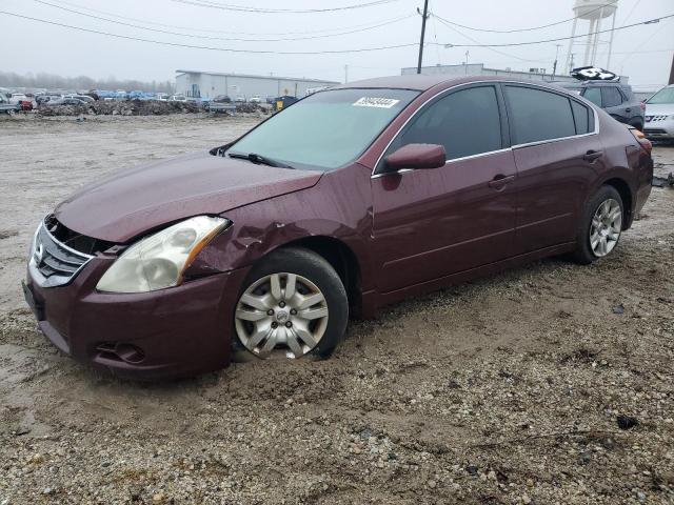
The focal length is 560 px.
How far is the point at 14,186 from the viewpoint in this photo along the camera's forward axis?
907 cm

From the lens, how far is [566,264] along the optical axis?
4.90 metres

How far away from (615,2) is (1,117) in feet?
176

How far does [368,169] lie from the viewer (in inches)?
130

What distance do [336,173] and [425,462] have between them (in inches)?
64.2

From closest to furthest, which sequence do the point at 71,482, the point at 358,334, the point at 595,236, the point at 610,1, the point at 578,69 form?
the point at 71,482 < the point at 358,334 < the point at 595,236 < the point at 578,69 < the point at 610,1

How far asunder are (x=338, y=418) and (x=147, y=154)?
12.5 meters

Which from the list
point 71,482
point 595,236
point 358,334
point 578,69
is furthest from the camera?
point 578,69

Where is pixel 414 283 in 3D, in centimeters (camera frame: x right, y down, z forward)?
(49, 20, 354)

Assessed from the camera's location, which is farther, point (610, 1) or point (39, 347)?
point (610, 1)

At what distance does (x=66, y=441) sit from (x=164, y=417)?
0.42 m

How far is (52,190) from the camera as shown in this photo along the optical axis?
28.5ft

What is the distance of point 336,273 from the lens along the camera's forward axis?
10.5 feet

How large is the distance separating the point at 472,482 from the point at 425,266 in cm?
156

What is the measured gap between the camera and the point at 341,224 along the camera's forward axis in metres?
3.10

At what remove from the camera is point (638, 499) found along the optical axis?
2123 millimetres

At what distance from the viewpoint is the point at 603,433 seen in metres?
2.52

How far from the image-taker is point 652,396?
2830 mm

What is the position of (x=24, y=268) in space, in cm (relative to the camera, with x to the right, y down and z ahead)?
(-273, 14, 489)

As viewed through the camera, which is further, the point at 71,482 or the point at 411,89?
the point at 411,89

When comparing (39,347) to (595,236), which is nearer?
(39,347)

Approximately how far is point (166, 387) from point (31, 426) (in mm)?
630

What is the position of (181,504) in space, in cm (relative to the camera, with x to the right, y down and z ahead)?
(-59, 96, 212)
